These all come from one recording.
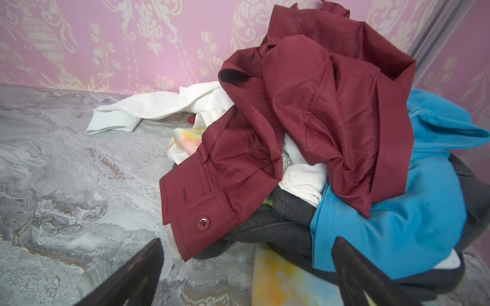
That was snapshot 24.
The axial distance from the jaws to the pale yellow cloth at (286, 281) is 1.4 in.
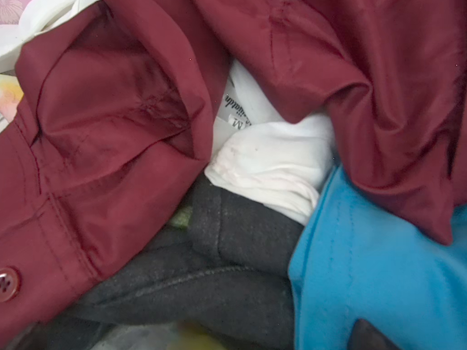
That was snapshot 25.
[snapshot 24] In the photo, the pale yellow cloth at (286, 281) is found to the right of the gripper.
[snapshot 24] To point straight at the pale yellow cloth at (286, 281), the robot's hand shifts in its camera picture down.
